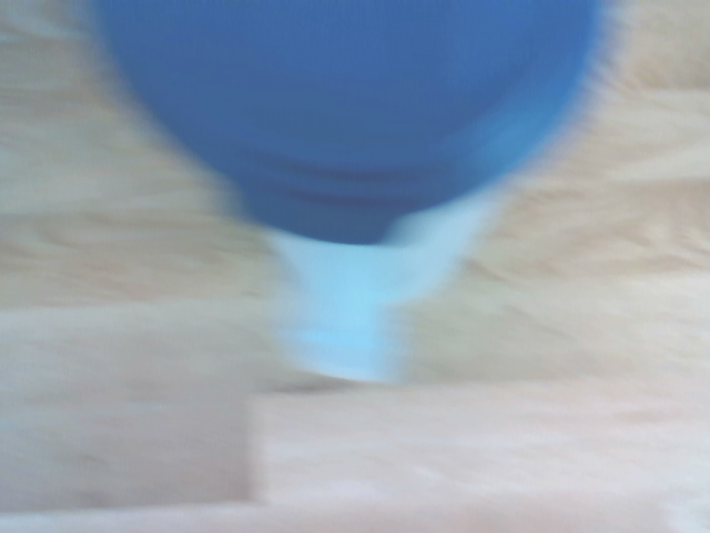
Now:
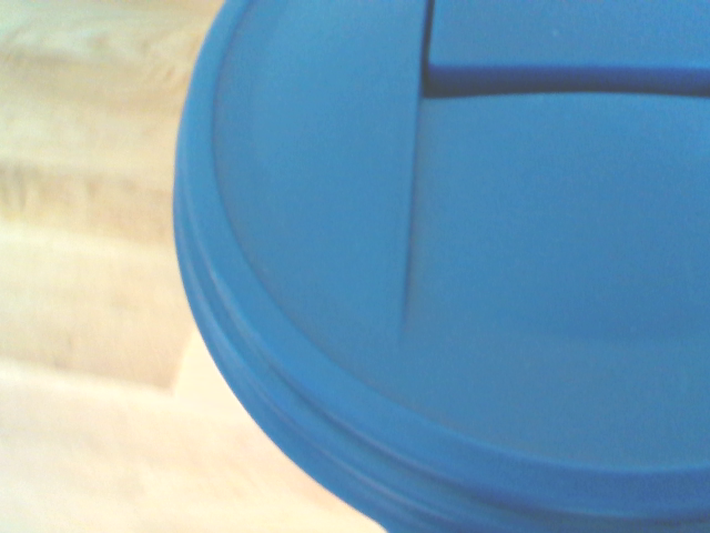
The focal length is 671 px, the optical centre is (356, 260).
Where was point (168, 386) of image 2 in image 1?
[249, 502]
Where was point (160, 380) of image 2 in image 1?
[236, 495]
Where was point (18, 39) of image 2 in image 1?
out of view
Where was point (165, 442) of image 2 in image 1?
out of view
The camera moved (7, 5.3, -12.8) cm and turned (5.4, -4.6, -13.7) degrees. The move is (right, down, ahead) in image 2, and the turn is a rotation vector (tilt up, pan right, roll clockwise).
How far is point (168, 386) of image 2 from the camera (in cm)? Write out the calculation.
Same point in image 1: (249, 502)
Lens distortion: small
Without the rotation = (249, 502) rotated by (-5.4, 4.6, 13.7) degrees = (237, 545)
Parallax in y = 545 - 386 = 159 px
Pixels from centre = 545 - 260 = 285 px
Depth = (focal length * move down - pixels from centre * move ahead) / parallax = (671 * 5.3 - 285 * (-12.8)) / 159 = (3556.3 - (-3648)) / 159 = 7204.3 / 159 = 45.3 cm
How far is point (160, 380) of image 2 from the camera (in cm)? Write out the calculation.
Same point in image 1: (236, 495)
Lens distortion: small
Without the rotation = (236, 495) rotated by (-5.4, 4.6, 13.7) degrees = (226, 534)
Parallax in y = 534 - 380 = 154 px
Pixels from centre = 534 - 260 = 274 px
Depth = (focal length * move down - pixels from centre * move ahead) / parallax = (671 * 5.3 - 274 * (-12.8)) / 154 = (3556.3 - (-3507.2)) / 154 = 7063.5 / 154 = 45.9 cm
